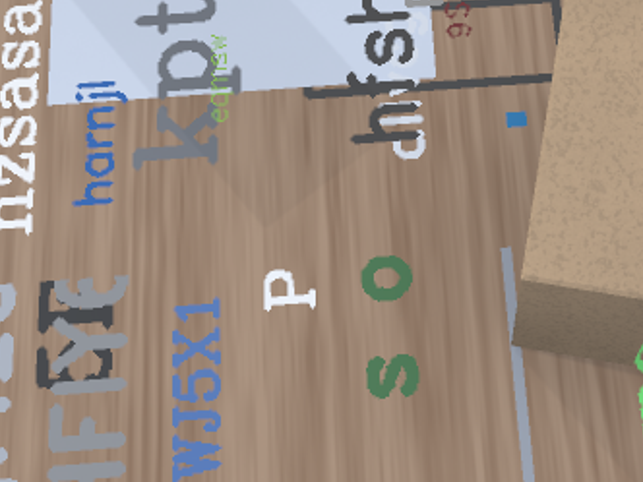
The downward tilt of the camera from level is 70 deg.
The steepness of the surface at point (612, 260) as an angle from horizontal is 0 deg.
